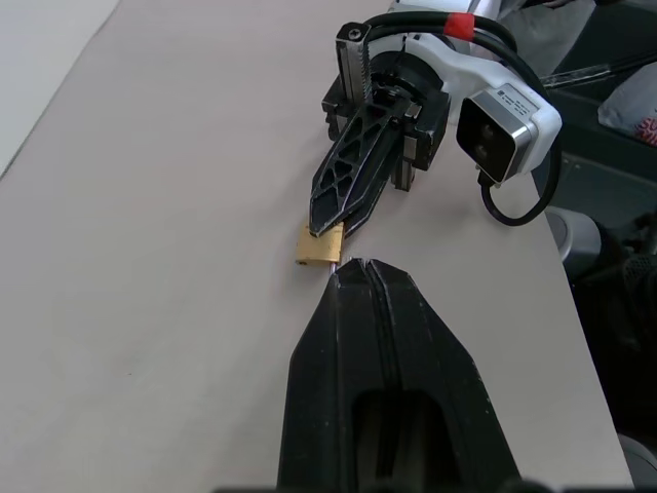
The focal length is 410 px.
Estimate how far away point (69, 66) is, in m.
0.35
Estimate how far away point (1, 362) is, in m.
0.21
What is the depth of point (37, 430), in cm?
18.8
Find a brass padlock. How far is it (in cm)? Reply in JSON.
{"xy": [318, 247], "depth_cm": 20.3}
